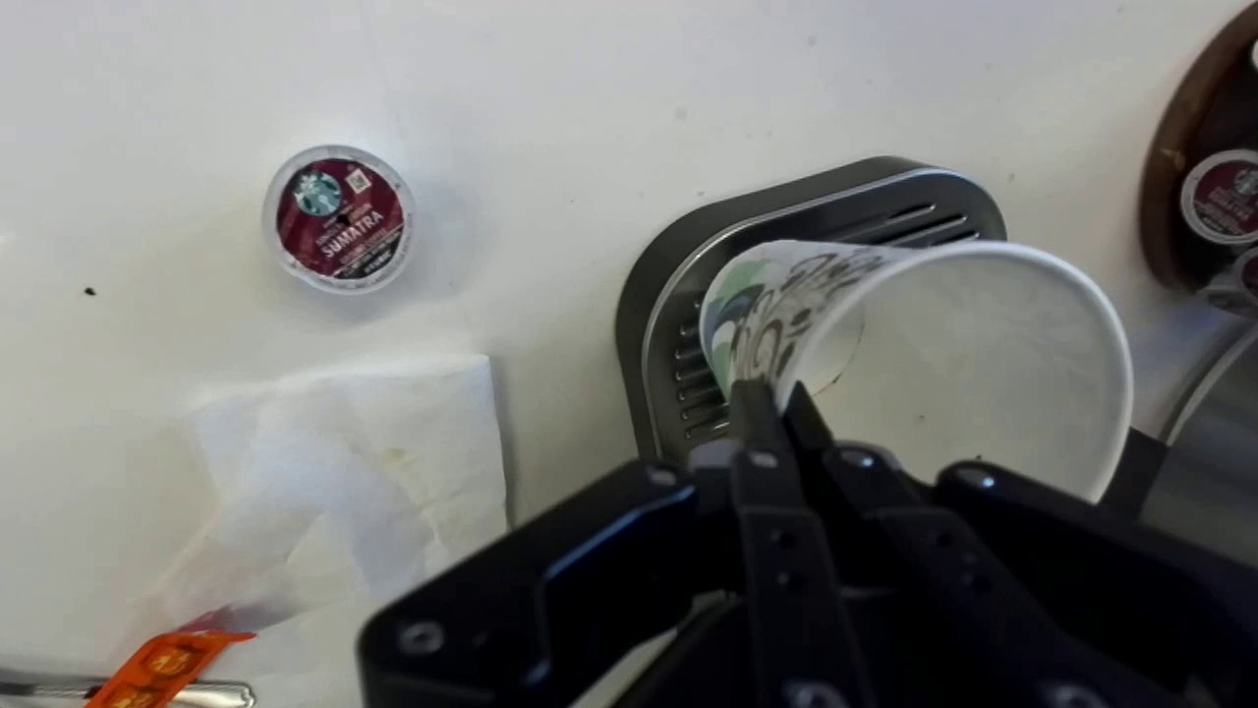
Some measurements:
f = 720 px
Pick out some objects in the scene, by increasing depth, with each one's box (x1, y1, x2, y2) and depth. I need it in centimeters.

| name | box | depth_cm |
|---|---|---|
| white paper napkin | [154, 355, 507, 680] | 32.2 |
| black drip tray | [616, 157, 1006, 463] | 32.9 |
| brown wooden bowl | [1139, 3, 1258, 292] | 40.3 |

